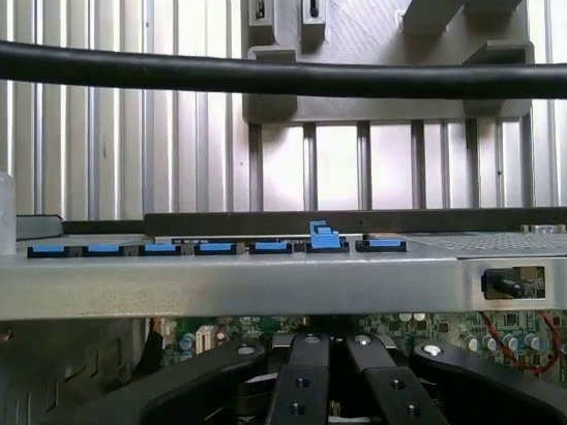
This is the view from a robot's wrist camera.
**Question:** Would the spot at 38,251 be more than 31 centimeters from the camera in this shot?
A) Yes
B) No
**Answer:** B

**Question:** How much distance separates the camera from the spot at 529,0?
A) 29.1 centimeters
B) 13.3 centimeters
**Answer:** A

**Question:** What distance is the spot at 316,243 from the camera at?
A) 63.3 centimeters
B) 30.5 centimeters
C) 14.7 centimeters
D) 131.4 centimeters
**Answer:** C

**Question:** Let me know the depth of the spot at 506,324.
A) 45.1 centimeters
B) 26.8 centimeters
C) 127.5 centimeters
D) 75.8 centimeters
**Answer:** B

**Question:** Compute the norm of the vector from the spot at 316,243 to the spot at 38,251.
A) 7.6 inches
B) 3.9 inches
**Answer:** B

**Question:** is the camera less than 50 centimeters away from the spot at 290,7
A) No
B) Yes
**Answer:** B

